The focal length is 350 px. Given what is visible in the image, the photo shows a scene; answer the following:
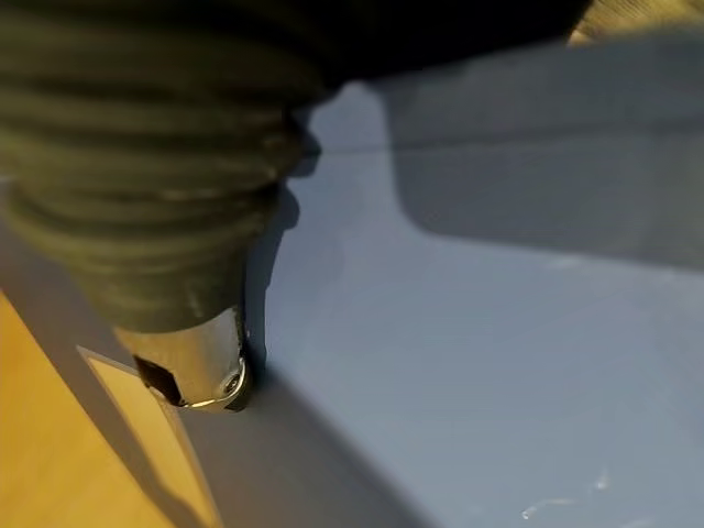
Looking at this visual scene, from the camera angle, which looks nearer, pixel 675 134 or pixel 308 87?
pixel 675 134

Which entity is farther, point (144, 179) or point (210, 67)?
point (144, 179)

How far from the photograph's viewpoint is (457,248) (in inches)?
3.35

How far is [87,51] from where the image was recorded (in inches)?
2.56

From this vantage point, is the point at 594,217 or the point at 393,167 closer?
the point at 594,217

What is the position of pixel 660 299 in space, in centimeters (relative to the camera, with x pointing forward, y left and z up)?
(5.9, -5.6, -0.3)

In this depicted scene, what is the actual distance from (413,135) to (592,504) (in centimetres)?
10.2

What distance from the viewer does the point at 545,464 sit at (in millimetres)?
86

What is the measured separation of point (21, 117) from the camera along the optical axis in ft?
0.283

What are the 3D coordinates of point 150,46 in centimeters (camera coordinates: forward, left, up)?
(5.2, 2.8, 3.5)

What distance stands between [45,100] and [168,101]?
0.138ft

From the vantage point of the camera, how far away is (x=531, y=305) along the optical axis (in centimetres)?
7.7

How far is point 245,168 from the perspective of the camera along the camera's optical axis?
93 mm

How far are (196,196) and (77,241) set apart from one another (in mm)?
42

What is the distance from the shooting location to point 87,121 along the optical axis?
0.086 metres

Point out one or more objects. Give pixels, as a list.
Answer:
- blue cover (472, 329)

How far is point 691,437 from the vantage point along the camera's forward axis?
6.2cm

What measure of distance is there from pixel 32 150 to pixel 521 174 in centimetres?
12.3
